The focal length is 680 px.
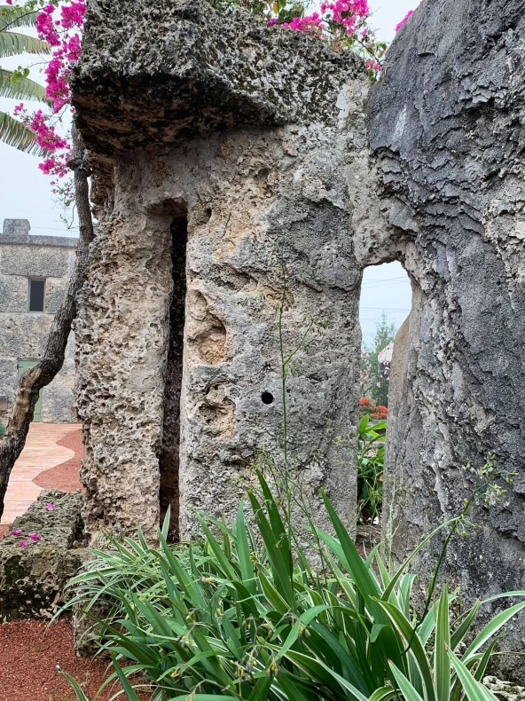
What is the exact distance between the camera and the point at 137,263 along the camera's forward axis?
140 inches

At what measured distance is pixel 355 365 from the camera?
3200 millimetres

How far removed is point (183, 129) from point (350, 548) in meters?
2.15

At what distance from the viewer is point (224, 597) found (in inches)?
89.2

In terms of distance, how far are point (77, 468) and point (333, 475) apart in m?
7.49

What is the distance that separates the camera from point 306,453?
3.06m

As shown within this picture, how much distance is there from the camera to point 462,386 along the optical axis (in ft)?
8.16

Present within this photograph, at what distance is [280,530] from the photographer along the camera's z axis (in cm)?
201

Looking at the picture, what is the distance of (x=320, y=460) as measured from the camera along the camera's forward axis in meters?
3.09

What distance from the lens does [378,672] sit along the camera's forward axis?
1809 millimetres

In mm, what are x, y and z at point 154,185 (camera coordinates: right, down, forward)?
(-544, -830, 3419)

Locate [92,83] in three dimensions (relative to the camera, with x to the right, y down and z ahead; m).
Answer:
(-0.73, -1.15, 2.90)

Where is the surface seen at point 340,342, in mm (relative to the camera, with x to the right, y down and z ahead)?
(357, -39, 3138)

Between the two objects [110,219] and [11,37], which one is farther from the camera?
[11,37]

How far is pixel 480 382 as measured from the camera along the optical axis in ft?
7.88

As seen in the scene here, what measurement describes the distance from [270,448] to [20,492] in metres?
6.10

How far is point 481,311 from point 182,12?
1.80 metres

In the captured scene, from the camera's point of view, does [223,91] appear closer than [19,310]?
Yes

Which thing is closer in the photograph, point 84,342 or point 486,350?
point 486,350

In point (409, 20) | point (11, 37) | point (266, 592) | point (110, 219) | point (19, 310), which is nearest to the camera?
point (266, 592)

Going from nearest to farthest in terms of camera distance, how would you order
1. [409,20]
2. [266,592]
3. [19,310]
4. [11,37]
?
[266,592]
[409,20]
[11,37]
[19,310]

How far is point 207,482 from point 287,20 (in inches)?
92.0

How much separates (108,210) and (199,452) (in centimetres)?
151
